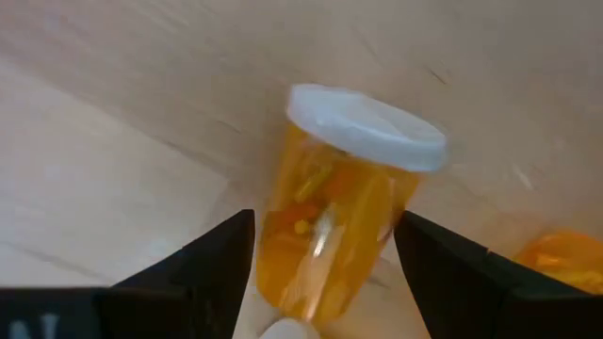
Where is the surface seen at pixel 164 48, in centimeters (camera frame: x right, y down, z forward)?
(-4.4, -3.9, 9.7)

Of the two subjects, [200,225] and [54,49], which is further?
[200,225]

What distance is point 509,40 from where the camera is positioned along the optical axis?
106 millimetres

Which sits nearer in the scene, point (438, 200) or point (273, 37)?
point (273, 37)

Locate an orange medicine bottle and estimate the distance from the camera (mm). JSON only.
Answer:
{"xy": [334, 212], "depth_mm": 100}

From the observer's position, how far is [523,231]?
0.141 metres

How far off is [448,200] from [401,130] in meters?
0.046

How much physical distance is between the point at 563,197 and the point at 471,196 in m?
0.045

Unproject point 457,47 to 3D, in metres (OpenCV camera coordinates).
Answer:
(0.055, -0.042, 0.105)

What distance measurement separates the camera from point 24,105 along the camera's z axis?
0.099 metres

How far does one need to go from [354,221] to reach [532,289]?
52mm

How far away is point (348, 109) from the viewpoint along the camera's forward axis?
10.2 centimetres

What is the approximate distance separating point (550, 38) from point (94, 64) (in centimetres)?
15.5

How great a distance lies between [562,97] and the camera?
11.6 centimetres

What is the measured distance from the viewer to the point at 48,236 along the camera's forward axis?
4.70 inches

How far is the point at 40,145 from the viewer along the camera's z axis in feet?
0.344

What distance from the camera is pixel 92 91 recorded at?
3.91 inches
